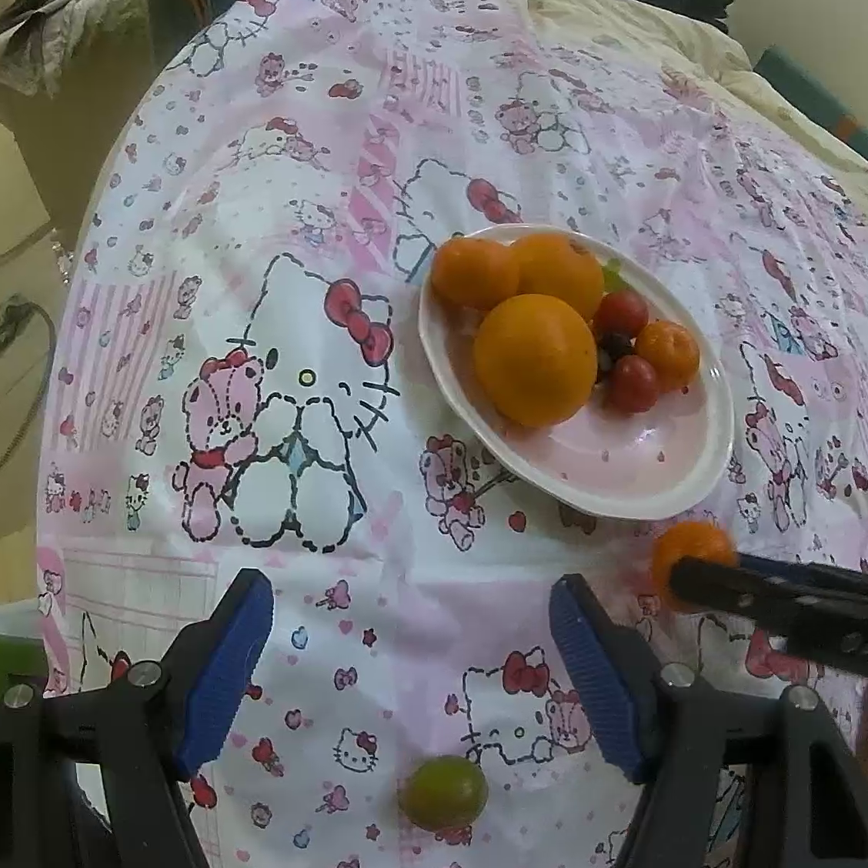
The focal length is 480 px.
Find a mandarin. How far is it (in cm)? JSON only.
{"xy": [536, 360], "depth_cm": 19.7}
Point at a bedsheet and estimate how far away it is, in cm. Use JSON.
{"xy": [245, 405], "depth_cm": 19.1}
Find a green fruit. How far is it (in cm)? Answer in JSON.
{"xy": [442, 795], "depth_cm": 13.9}
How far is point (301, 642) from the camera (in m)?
0.165
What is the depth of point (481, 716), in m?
0.175
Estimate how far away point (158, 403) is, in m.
0.197
